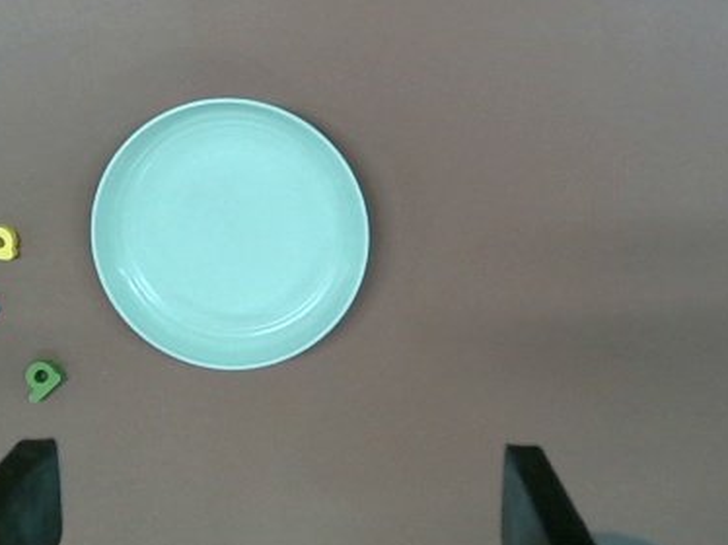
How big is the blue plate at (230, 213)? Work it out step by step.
Real size ≈ 19.7 cm
Opposite edges: (92, 234), (368, 234)
Size in the image = 368 - 92 = 276 px
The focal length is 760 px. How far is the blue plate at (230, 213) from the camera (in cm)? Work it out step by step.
Depth = focal length * real size / size in the image = 760 * 19.7 / 276 = 54.2 cm
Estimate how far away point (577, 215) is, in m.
0.55
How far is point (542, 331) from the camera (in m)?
0.57
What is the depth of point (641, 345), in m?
0.57
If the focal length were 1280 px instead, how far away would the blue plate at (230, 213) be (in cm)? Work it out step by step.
Depth = focal length * real size / size in the image = 1280 * 19.7 / 276 = 91.4 cm
